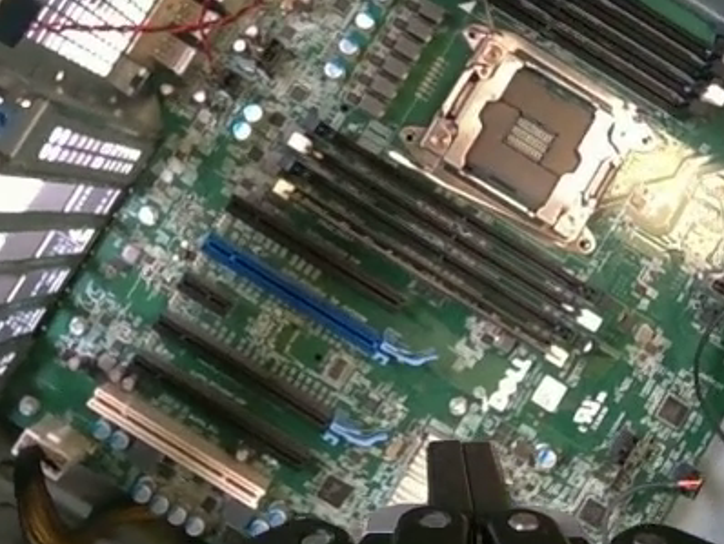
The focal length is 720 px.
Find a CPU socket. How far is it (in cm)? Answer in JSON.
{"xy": [528, 137], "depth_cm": 32.8}
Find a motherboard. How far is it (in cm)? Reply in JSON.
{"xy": [433, 210], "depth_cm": 32.6}
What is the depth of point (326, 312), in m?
0.314
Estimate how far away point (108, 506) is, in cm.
30.8
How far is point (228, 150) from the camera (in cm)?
32.7
